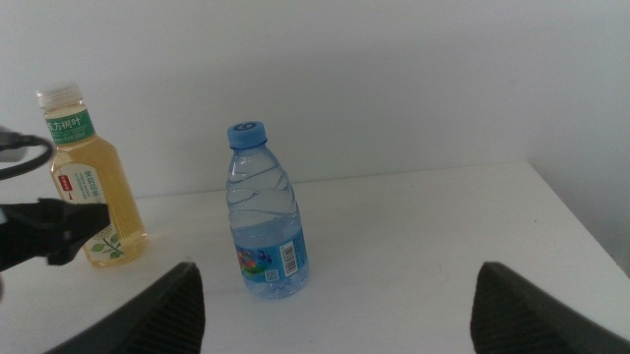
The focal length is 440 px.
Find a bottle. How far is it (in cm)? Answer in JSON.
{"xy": [266, 222], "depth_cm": 38.5}
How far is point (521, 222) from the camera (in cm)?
48.5
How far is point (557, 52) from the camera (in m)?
0.554
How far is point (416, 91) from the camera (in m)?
0.592
